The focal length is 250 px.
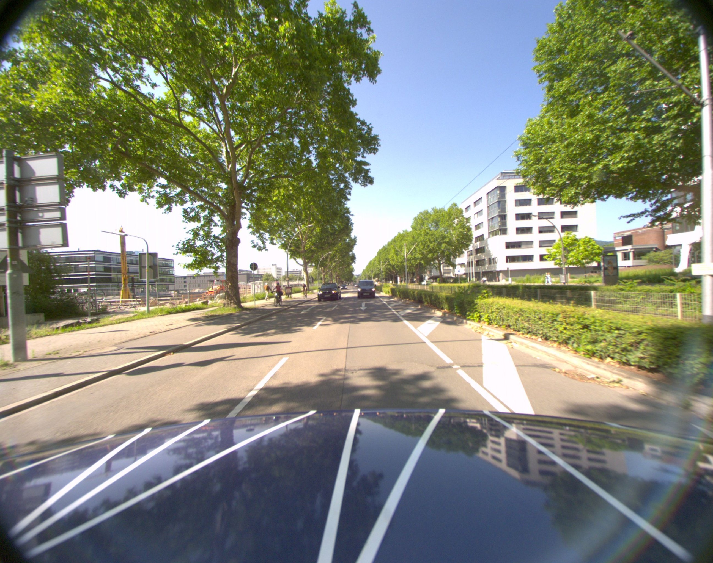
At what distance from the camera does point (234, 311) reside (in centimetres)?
1443

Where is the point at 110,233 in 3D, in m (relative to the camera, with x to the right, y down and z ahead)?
(-13.58, -2.77, 13.77)

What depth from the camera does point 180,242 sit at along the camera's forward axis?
12.1 metres

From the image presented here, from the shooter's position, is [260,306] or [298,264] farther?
[298,264]

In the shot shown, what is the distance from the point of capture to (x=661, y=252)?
179 feet

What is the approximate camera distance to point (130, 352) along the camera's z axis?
667 cm

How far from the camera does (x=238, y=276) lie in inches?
620

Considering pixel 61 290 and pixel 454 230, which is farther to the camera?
pixel 454 230

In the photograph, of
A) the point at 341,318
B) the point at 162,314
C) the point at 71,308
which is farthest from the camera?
the point at 71,308

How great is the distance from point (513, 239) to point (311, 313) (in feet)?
196

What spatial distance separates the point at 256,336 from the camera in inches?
349

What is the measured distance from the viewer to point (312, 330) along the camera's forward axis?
30.6 ft

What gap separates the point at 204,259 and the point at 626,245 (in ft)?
297

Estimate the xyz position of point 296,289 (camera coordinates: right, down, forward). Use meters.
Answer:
(-11.21, 1.01, 45.83)

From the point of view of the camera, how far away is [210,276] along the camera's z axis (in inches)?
618

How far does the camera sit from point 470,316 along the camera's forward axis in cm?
917

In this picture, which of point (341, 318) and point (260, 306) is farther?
point (260, 306)

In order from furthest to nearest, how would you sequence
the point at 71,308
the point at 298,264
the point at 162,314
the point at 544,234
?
1. the point at 544,234
2. the point at 298,264
3. the point at 71,308
4. the point at 162,314

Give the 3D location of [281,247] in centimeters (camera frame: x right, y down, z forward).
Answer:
(-1261, -613, 4139)

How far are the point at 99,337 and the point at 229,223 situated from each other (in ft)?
28.8

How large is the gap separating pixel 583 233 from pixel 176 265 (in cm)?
7747

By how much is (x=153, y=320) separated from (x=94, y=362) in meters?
7.98

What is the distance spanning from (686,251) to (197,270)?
53.0 m
